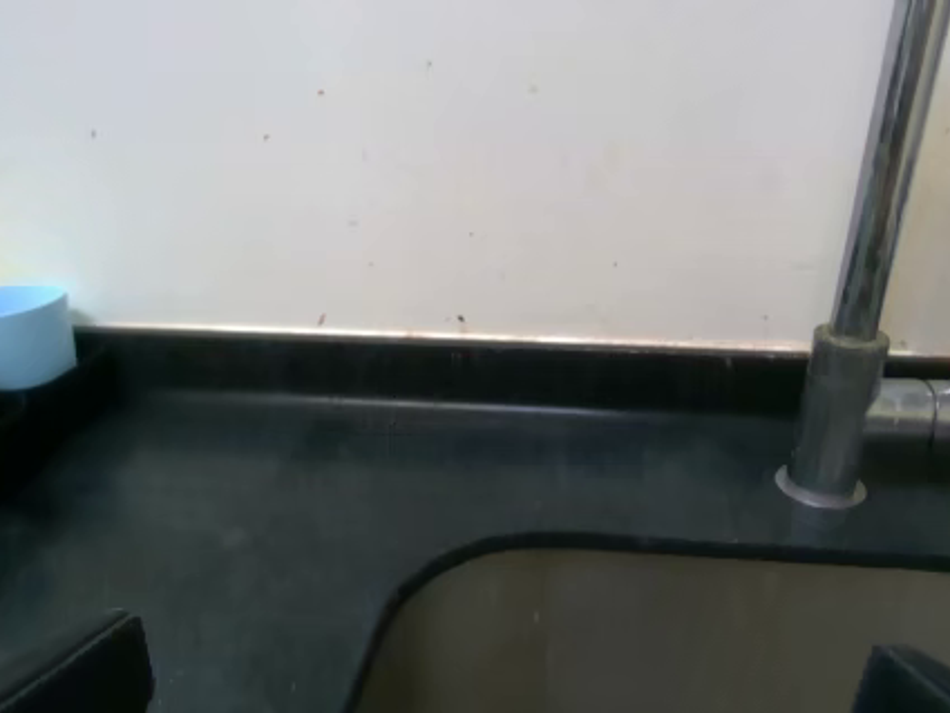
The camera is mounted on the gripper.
Along the gripper's pointing direction, the tap @ (863, 293) lies ahead of the fingertips by eleven inches.
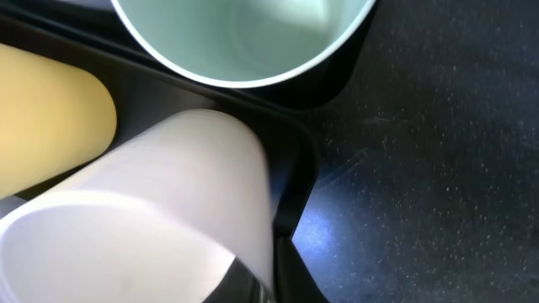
Along the gripper's pointing direction, the mint cup @ (245, 34) lies ahead of the fingertips by four inches.
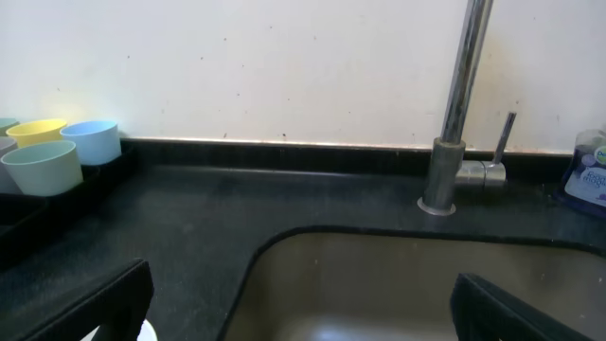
Along the gripper's pointing direction, the faucet @ (454, 142) lies ahead of the fingertips by eleven inches.
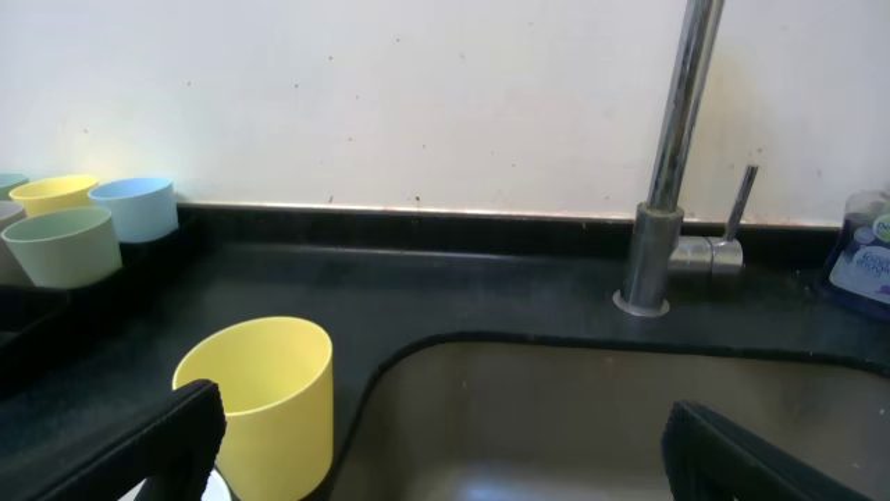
Along the gripper's pointing direction, the faucet @ (668, 181) lies ahead of the fingertips by eleven inches.
